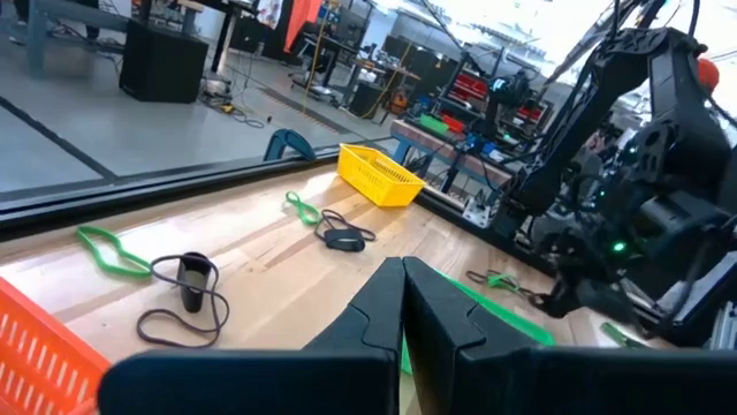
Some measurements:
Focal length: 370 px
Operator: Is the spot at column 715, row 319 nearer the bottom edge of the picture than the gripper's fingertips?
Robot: Yes
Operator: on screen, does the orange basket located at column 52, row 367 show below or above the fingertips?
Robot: Below
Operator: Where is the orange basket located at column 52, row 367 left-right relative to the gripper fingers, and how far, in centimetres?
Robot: 16.4 cm to the left
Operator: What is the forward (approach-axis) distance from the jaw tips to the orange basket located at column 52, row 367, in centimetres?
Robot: 4.4 cm
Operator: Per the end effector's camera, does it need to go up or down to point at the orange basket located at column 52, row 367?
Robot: Down
